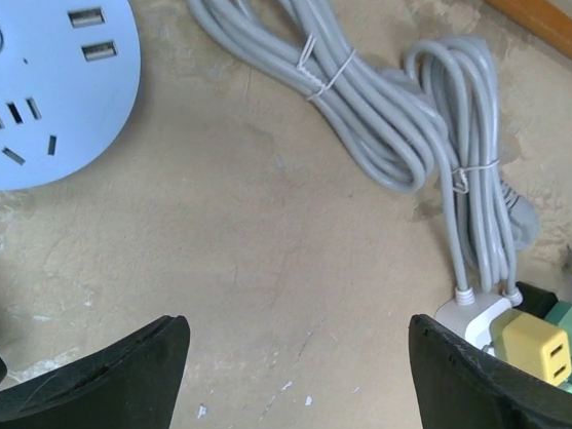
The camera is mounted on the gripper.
Along the approach direction, how far is the yellow plug at pixel (x=532, y=348) past the fingertips? Roughly is fine.
Answer: The forward distance from the fingertips along the gripper's pointing direction to the yellow plug at pixel (x=532, y=348) is 7 centimetres.
Do I correct left or right to get aligned with the yellow plug at pixel (x=532, y=348)?
Answer: The yellow plug at pixel (x=532, y=348) lies to the gripper's right.
